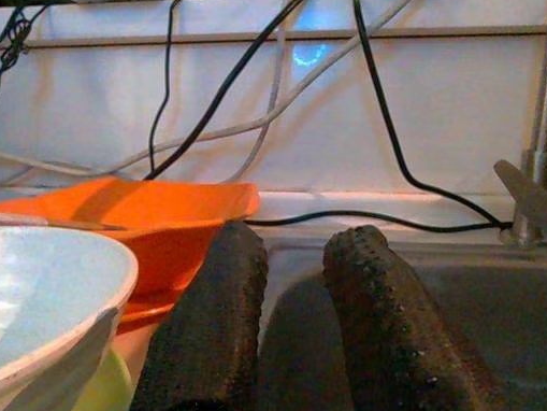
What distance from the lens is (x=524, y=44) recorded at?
41.9 centimetres

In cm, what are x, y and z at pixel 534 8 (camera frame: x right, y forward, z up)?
(23.7, 39.4, 17.9)

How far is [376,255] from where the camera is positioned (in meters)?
0.09

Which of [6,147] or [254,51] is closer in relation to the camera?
[254,51]

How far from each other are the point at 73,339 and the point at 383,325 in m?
0.08

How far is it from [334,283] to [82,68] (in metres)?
0.48

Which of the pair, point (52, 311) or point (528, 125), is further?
point (528, 125)

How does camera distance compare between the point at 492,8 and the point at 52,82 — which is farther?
the point at 52,82

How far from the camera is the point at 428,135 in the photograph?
44.9cm

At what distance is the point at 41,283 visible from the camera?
0.18m

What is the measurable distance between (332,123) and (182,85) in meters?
0.17

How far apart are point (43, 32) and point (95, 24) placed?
0.06 meters

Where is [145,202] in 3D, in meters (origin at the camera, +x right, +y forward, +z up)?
(-0.117, 0.394, 0.002)

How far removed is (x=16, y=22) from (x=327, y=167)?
36.0cm

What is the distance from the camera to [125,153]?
0.49 m

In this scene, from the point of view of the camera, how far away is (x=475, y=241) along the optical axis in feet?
1.42

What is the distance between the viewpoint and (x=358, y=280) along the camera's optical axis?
0.08 metres

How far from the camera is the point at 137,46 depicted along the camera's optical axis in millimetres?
467

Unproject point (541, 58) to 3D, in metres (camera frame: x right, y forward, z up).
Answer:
(0.258, 0.419, 0.142)

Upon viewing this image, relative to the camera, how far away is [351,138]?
0.46 metres

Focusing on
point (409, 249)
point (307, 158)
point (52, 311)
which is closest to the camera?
point (52, 311)

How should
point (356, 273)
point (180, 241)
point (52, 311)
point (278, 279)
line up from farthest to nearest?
point (278, 279) → point (180, 241) → point (52, 311) → point (356, 273)

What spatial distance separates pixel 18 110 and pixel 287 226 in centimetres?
34.0
